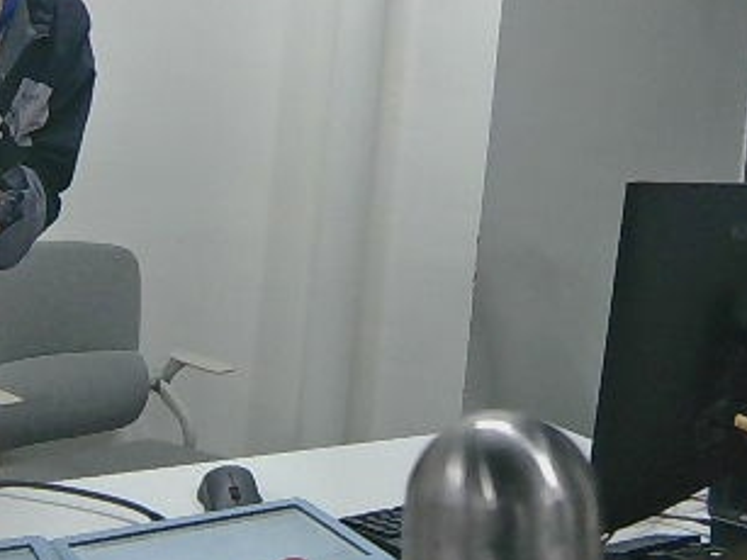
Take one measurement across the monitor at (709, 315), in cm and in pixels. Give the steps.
True size ≈ 31.3 cm
Opposite edges: (700, 488), (717, 184)
Size in pixels = √((717 - 700)² + (488 - 184)²) = 304 px
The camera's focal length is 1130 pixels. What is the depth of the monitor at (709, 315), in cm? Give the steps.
Depth = focal length × true size / size in pixels = 1130 × 31.3 / 304 = 116.3 cm
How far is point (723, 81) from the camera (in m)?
3.001
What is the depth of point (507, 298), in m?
2.565
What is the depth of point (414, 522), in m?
0.147
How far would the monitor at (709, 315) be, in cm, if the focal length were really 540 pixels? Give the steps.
Depth = focal length × true size / size in pixels = 540 × 31.3 / 304 = 55.6 cm
